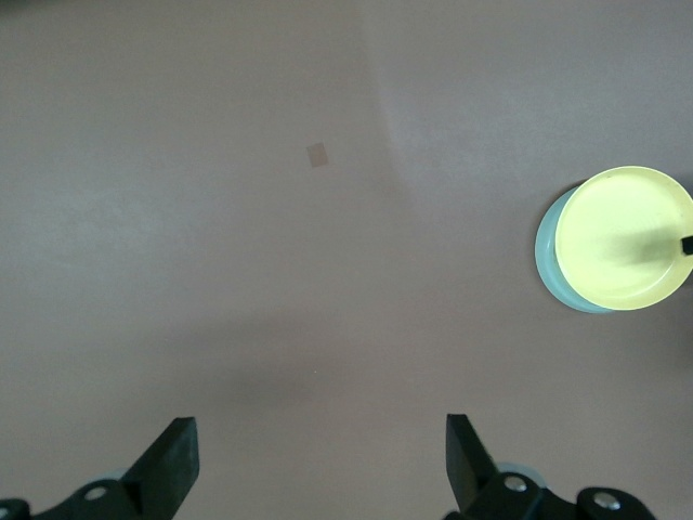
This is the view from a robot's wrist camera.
**Question:** For this image, determine the depth of the surface at (x=597, y=82). Measure in centimetres. Reply in plain English.
**Answer:** The camera is 54.7 centimetres from the surface at (x=597, y=82).

**Question:** From where this photo was taken, how far away is the surface at (x=576, y=222) (centimetres)? Reply in plain English.
**Answer:** That's 54.7 centimetres.

**Question:** From where this photo was taken, how far away is the surface at (x=3, y=294) (centimetres)? Reply in plain English.
**Answer:** It's roughly 60.9 centimetres from the lens.

